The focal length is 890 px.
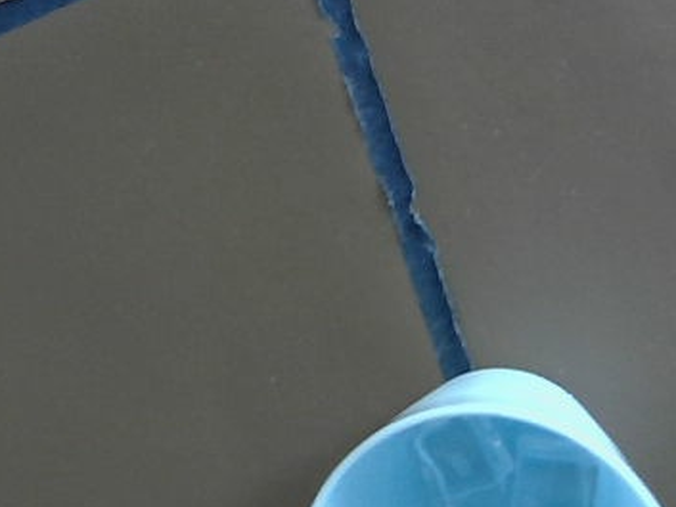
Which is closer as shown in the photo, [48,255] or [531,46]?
[531,46]

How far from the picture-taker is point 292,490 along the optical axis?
10.70 inches

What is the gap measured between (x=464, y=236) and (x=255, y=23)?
0.09 metres

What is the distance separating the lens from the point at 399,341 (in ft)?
0.85

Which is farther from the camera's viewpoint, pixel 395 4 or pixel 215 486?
pixel 215 486

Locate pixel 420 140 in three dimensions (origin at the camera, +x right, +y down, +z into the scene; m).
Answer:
(0.024, -0.033, 0.253)

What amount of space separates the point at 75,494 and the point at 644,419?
0.574ft

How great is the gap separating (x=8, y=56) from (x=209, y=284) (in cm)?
9.9

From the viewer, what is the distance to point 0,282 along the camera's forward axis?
0.947 ft

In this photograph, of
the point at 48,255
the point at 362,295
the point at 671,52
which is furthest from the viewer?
the point at 48,255

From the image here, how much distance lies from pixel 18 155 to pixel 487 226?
0.15 metres

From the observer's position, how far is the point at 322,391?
267 mm

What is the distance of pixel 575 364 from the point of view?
24.9 cm

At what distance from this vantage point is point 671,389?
0.24 meters

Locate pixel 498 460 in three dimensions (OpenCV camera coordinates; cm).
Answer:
(4.4, 5.6, 24.5)

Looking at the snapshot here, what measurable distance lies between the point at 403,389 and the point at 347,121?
80 millimetres

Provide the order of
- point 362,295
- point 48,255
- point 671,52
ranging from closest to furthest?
1. point 671,52
2. point 362,295
3. point 48,255

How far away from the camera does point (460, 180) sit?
0.826ft

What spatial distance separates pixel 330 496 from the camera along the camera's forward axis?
0.18 m

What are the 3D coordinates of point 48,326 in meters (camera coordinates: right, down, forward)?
(-0.092, 0.023, 0.286)

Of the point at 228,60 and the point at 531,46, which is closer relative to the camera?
the point at 531,46

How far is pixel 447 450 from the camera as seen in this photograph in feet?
0.81

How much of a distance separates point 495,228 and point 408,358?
45 millimetres
